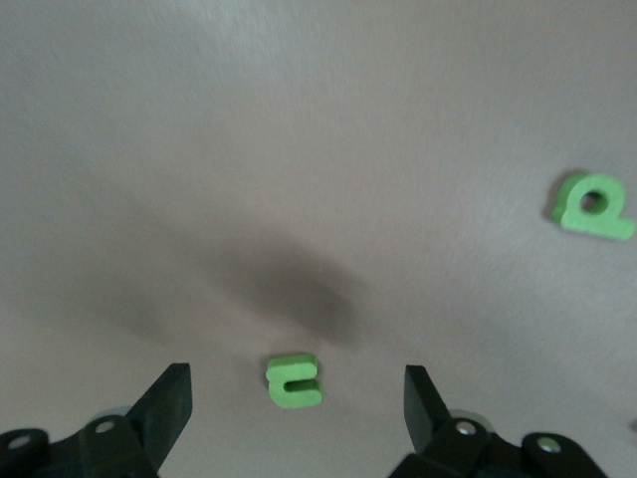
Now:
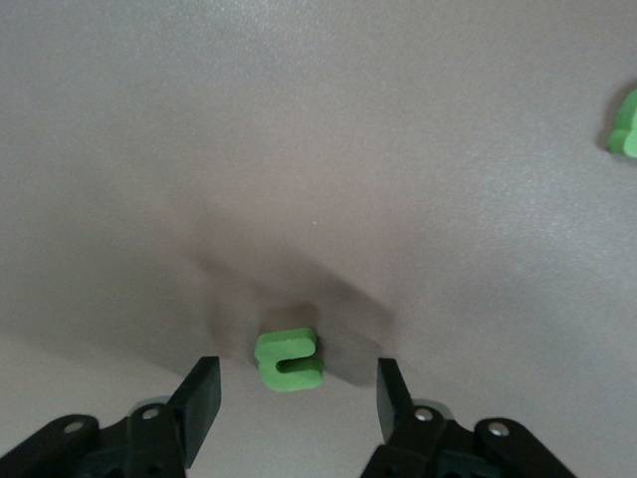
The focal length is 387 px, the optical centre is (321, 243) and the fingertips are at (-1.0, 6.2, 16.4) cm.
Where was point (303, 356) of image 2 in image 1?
[306, 378]
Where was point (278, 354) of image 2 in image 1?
[285, 375]
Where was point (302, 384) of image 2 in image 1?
[304, 402]
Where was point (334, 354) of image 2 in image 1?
[332, 376]
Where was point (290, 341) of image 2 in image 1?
[296, 365]
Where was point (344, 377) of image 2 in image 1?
[340, 397]
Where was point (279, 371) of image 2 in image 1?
[285, 391]
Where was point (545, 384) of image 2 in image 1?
[507, 408]
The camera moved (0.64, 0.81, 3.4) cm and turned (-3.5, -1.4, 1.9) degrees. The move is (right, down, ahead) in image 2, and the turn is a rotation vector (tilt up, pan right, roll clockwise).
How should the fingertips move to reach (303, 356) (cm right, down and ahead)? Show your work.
In image 1: (306, 378)
Lens distortion: small
With the camera's turn undone = (306, 378) rotated by (3.5, 1.4, -1.9) degrees = (320, 352)
Parallax in x = 320 − 303 = 17 px
Pixels from centre = 320 − 321 = -1 px
Depth = (focal length × move right − pixels from centre × move ahead) / parallax = (387 × 0.64 − (-1) × 3.4) / 17 = (247.68 − (-3.4)) / 17 = 251.08 / 17 = 14.8 cm
Right of the camera = (x − centre x) × depth / focal length = (303 − 321) × 14.8 / 387 = -0.7 cm
Down from the camera = (y − centre y) × depth / focal length = (356 − 243) × 14.8 / 387 = 4.3 cm
From the fingertips = (right, down, depth) − fingertips = (-0.7, 4.3, 14.8) − (-1.0, 6.2, 16.4) = (0.3, -1.9, -1.6) cm
Would closing now pinch that exact spot? no
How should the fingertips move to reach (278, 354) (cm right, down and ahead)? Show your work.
In image 1: (285, 375)
Lens distortion: small
With the camera's turn undone = (285, 375) rotated by (3.5, 1.4, -1.9) degrees = (299, 350)
Parallax in x = 299 − 278 = 21 px
Pixels from centre = 299 − 321 = -22 px
Depth = (focal length × move right − pixels from centre × move ahead) / parallax = (387 × 0.64 − (-22) × 3.4) / 21 = (247.68 − (-74.8)) / 21 = 322.48 / 21 = 15.4 cm
Right of the camera = (x − centre x) × depth / focal length = (278 − 321) × 15.4 / 387 = -1.7 cm
Down from the camera = (y − centre y) × depth / focal length = (354 − 243) × 15.4 / 387 = 4.4 cm
From the fingertips = (right, down, depth) − fingertips = (-1.7, 4.4, 15.4) − (-1.0, 6.2, 16.4) = (-0.7, -1.8, -1.0) cm
Would closing now pinch that exact spot? no
